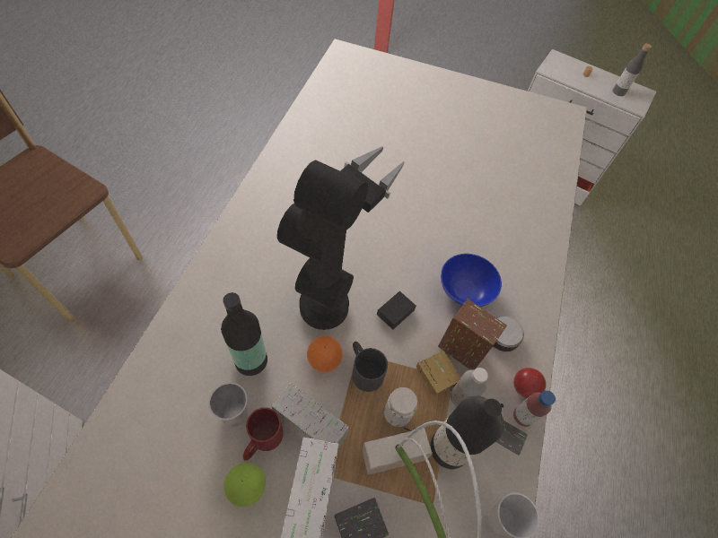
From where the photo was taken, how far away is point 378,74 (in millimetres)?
1729

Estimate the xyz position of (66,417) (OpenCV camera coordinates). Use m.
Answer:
(-1.023, 0.520, 1.692)

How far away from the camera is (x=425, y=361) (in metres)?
1.132

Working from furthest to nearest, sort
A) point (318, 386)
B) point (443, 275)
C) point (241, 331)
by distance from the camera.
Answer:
point (443, 275) → point (318, 386) → point (241, 331)

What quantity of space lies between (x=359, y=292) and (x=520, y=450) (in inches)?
20.71

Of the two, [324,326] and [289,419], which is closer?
[289,419]

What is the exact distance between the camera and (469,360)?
112.8cm

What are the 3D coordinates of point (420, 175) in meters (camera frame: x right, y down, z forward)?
(0.189, -0.288, 1.485)

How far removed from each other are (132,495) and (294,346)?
44.6 cm

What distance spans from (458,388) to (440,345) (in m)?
0.140

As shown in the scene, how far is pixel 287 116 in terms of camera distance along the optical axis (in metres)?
1.584

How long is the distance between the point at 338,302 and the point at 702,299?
6.770 feet

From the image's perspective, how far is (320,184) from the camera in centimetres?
83.7

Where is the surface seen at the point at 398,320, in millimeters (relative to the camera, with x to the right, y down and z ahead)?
(96, 127, 1185)

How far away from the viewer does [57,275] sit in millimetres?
2135

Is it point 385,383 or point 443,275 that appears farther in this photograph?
point 443,275

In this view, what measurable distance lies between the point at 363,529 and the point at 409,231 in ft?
2.488

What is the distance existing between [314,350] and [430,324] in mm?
313

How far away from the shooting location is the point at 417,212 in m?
1.405

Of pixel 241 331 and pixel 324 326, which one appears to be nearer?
pixel 241 331

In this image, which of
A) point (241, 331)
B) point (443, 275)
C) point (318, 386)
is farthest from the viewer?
point (443, 275)

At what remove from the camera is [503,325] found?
104.8 cm

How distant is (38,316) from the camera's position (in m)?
2.028
